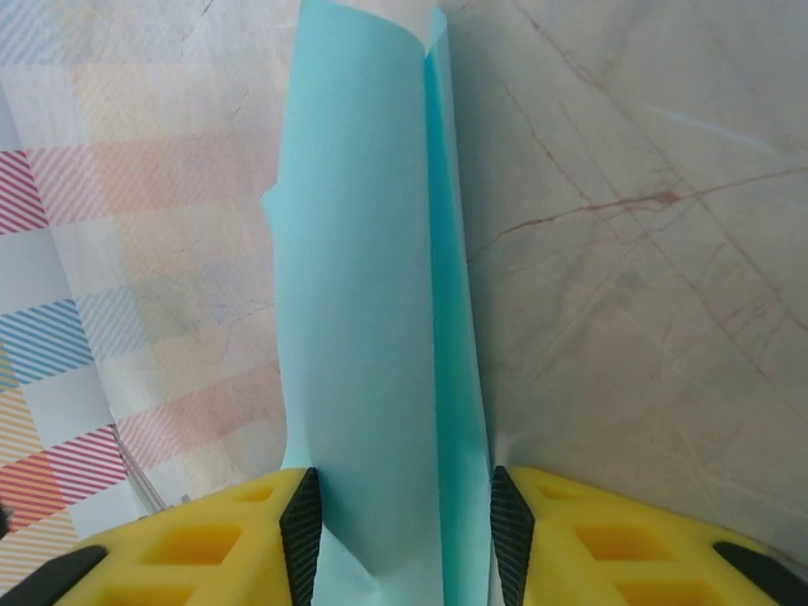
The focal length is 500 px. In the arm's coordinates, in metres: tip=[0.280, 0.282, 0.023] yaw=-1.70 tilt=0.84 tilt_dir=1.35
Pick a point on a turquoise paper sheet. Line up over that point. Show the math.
Turquoise paper sheet: pixel (362, 207)
Going straight down, the gripper lands at: (406, 491)
Offset right in the image ≈ -0.009 m
Offset up in the image ≈ 0.052 m
Image right, in the arm's axes = (cos(yaw), sin(yaw)) = (cos(-1.70), sin(-1.70)) = (-0.129, -0.992)
Image up, in the arm's axes = (-sin(yaw), cos(yaw)) = (0.992, -0.129)
Move = offset right × image right + offset up × image up = -0.009 × (-0.129, -0.992) + 0.052 × (0.992, -0.129) = (0.053, 0.002) m
Target = tip + move = (0.280, 0.282) + (0.053, 0.002) = (0.333, 0.284) m
Length of the move = √(0.053² + 0.002²) = 0.053 m
Lined up before moving (within 0.02 m)? 0.053 ≥ 0.02, so no
